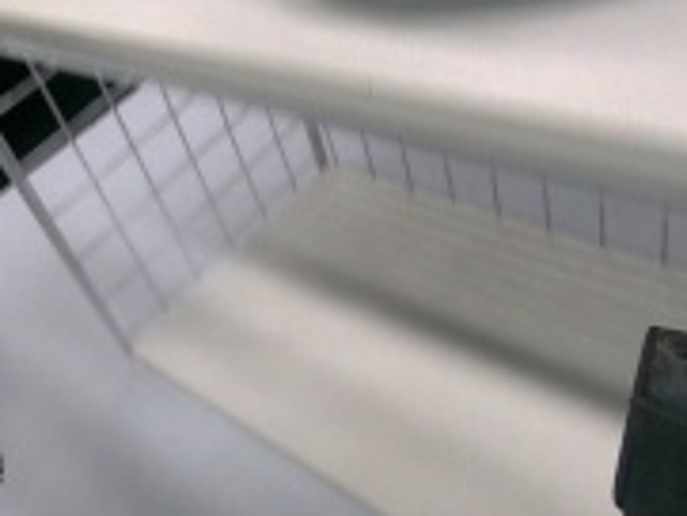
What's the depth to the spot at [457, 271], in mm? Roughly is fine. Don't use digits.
three hundred seventy-nine millimetres
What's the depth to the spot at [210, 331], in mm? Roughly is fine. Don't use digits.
three hundred eighty-nine millimetres
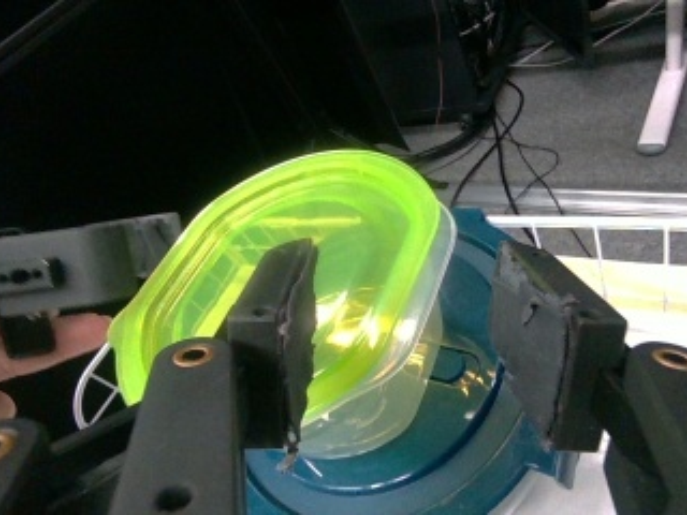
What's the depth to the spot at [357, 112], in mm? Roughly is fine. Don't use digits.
one thousand five hundred eighty-three millimetres
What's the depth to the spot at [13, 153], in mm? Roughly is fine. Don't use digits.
nine hundred sixty-two millimetres
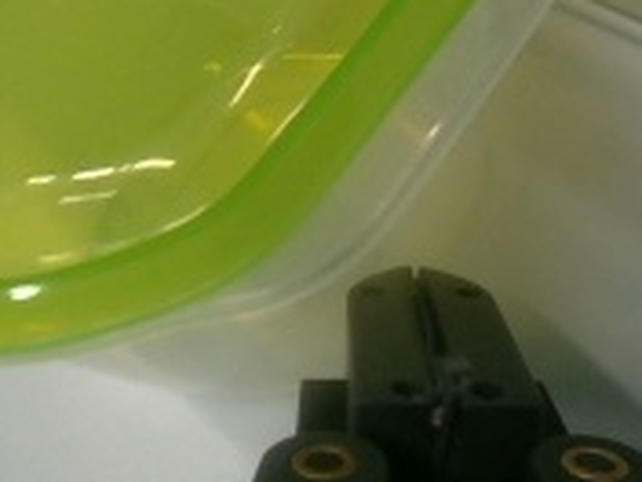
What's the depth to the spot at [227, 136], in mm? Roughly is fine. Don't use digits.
one hundred fifty-six millimetres
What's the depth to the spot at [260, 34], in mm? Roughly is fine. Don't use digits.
one hundred seventy millimetres
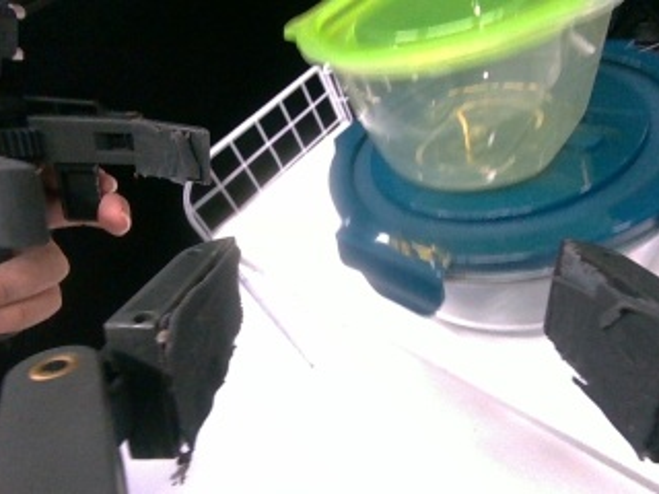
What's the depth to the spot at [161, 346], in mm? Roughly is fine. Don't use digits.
seventy-three millimetres
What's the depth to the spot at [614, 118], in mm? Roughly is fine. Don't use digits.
one hundred sixty millimetres
